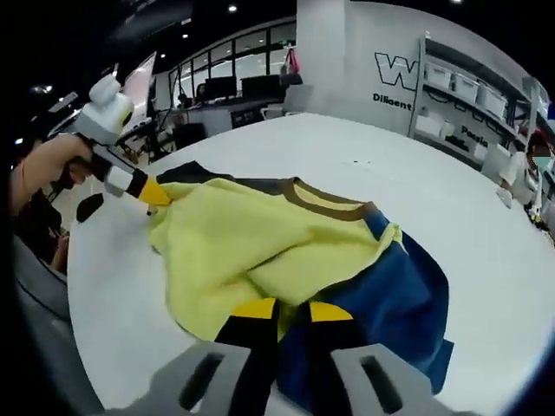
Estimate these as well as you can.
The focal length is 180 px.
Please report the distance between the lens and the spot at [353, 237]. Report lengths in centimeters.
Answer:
~17.2 centimeters
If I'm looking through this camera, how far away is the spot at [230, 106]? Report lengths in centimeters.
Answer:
~169.3 centimeters
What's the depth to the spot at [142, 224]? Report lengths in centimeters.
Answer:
~21.7 centimeters
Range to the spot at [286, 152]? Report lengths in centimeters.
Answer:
~41.4 centimeters
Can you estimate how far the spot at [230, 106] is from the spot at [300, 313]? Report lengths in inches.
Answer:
~84.6 inches
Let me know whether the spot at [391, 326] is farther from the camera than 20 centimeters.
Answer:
No
